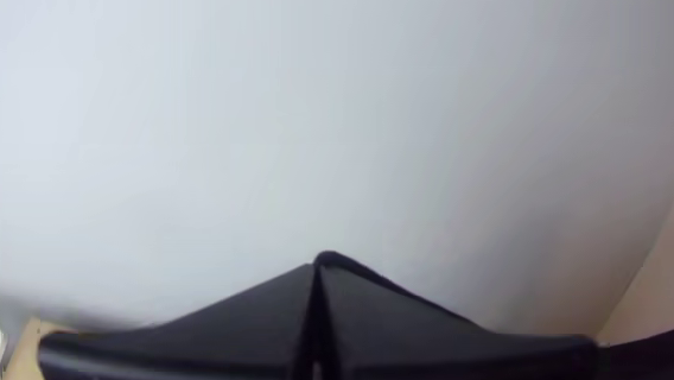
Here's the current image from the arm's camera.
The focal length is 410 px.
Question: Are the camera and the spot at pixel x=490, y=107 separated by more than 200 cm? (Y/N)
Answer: N

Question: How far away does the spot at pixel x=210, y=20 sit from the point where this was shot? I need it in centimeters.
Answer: 51.7 cm

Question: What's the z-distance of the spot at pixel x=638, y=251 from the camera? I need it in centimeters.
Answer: 94.4 cm

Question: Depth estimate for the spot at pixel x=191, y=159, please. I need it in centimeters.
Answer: 59.2 cm

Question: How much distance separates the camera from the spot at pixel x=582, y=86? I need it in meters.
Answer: 0.674 m

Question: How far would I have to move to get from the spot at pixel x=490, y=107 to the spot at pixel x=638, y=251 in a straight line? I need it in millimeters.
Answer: 755 mm

